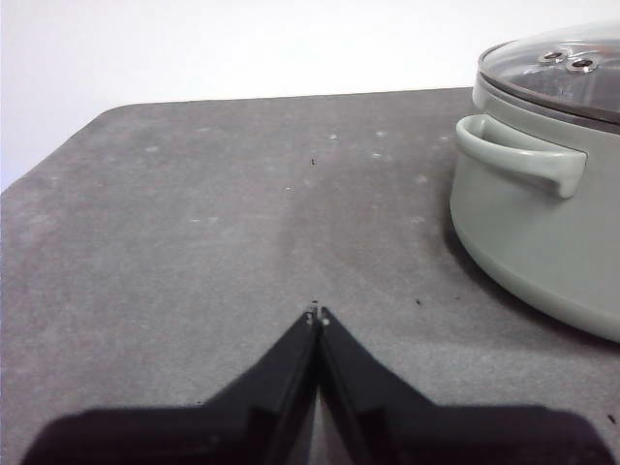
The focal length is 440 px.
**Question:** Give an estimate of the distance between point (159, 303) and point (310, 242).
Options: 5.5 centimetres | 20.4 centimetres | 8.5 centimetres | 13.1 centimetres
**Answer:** 13.1 centimetres

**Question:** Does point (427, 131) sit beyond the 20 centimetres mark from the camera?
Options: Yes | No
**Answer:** Yes

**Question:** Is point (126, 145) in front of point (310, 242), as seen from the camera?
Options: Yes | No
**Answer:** No

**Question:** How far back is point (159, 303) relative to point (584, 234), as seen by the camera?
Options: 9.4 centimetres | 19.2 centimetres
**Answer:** 9.4 centimetres

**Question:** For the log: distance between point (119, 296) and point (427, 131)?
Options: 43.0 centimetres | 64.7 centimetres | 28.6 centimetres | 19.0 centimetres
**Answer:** 43.0 centimetres

